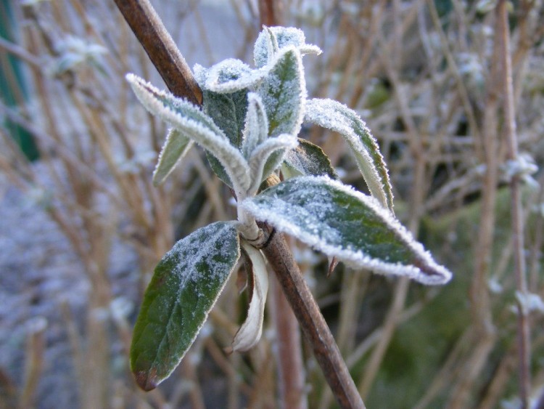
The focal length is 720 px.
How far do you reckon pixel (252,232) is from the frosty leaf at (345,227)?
About 3.2 cm.
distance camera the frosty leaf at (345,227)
About 15.6 cm.
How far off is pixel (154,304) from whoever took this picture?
About 17.6 cm.
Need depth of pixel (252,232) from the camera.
About 18.0 cm.
